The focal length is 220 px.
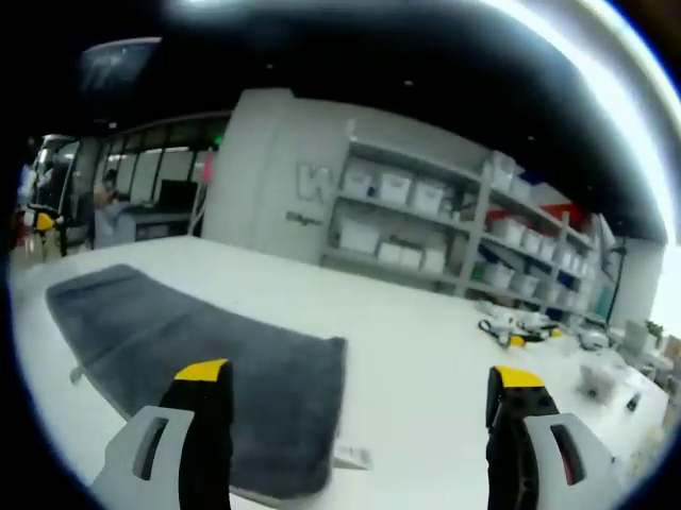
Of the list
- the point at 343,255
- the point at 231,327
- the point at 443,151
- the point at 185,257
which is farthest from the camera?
the point at 443,151

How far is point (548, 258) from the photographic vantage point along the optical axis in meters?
2.203

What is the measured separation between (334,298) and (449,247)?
2429 millimetres

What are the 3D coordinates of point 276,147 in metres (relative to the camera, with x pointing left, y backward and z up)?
(1.002, -2.422, 1.493)

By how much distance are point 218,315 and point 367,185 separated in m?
2.022

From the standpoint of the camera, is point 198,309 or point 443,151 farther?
point 443,151

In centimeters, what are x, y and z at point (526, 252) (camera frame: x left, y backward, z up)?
(-204.5, -215.5, 16.5)

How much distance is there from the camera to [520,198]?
2070 mm

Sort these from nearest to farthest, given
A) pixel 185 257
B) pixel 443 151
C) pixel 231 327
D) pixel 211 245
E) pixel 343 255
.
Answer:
pixel 231 327 < pixel 185 257 < pixel 211 245 < pixel 343 255 < pixel 443 151

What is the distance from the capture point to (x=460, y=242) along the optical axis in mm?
2722

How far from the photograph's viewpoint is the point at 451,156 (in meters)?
2.511

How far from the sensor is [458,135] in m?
2.448

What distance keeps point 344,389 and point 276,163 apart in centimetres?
279.8

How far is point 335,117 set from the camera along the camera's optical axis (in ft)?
7.879

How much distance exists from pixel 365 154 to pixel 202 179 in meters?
2.006

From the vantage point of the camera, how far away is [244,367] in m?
0.274

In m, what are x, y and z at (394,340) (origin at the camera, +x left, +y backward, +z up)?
(-0.086, -0.488, -0.169)

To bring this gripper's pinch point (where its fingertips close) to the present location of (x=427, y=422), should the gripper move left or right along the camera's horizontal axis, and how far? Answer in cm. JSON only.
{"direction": "right", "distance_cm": 8.6}

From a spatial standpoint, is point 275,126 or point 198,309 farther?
point 275,126

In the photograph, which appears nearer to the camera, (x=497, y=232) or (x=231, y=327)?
(x=231, y=327)

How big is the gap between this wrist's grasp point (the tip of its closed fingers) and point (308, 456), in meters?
0.154

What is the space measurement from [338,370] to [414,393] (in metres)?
0.127

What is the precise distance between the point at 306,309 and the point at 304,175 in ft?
7.856

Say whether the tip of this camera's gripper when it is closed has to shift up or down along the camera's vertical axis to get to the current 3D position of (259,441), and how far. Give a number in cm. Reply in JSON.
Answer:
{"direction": "down", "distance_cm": 12.5}

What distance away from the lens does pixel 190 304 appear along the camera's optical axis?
1.246ft

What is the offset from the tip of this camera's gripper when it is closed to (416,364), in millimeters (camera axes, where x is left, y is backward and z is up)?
(-106, -271, -137)

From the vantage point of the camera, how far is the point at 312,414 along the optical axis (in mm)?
226
